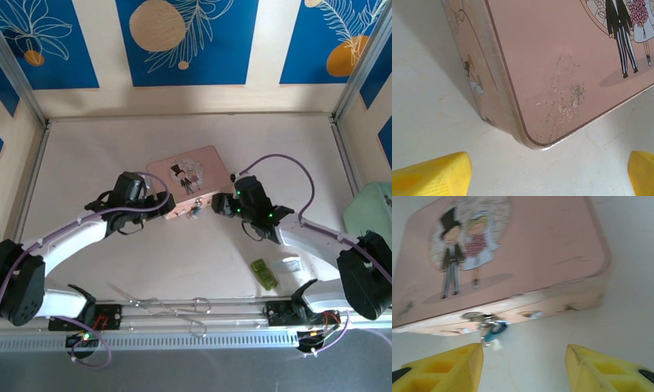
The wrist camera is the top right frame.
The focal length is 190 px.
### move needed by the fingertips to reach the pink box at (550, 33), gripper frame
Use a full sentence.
In the tool frame, the pink box at (550, 33) is offset from the fingertips by 0.1 centimetres to the right, 5.5 centimetres up and 4.2 centimetres forward.

